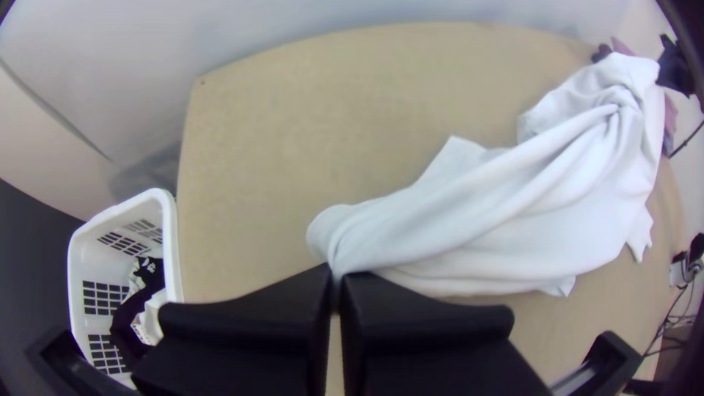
Prompt: Range to the point at x=197, y=290? Reply in plain English.
Response: It's about 25.7 cm away.

Prompt: Tell me how far into the scene the point at x=266, y=207 sits, measured from the camera. Reply in plain English.
Response: Somewhere near 28.0 cm.

Prompt: Estimate depth: the point at x=268, y=86. Reply in plain English.
Response: Around 34.8 cm.

Prompt: Depth order question: does the point at x=147, y=287 come after the point at x=166, y=37 going away from the camera?
Response: Yep

Prompt: Tell me the distance from the camera to the point at x=181, y=58. Reply in plain English.
Response: About 35.7 cm from the camera.

Prompt: Distance of the point at x=493, y=142 from the lens? Reply in plain English.
Response: 27.0 cm from the camera.

